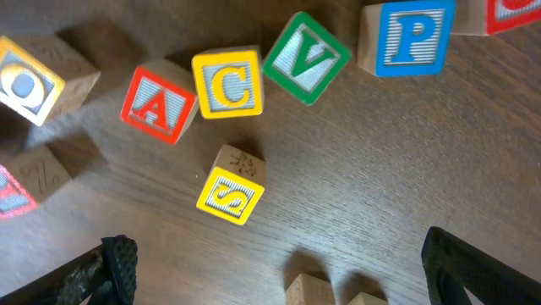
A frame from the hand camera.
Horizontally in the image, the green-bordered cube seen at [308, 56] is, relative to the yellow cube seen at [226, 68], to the right.
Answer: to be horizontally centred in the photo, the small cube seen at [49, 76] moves right.
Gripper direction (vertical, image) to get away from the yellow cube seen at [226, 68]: down.
